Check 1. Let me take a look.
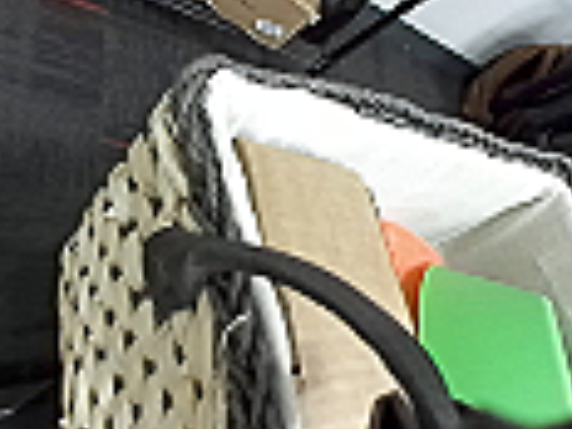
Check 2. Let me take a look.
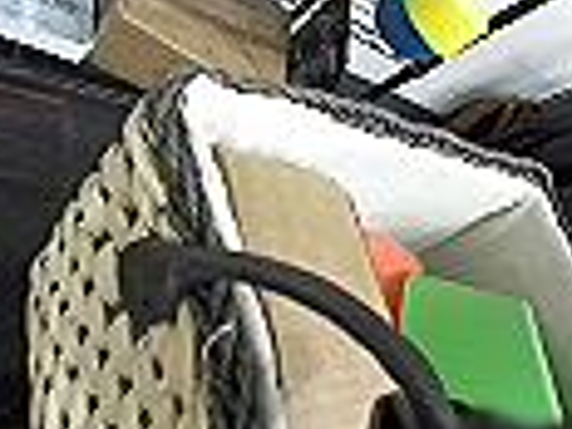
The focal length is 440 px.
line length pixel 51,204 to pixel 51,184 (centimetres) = 3.3
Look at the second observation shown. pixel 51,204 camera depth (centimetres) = 77.1
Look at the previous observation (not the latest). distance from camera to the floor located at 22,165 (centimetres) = 73.3
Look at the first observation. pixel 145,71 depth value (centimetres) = 90.2
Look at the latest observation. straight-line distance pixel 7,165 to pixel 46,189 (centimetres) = 6.6
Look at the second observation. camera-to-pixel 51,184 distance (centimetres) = 77.4
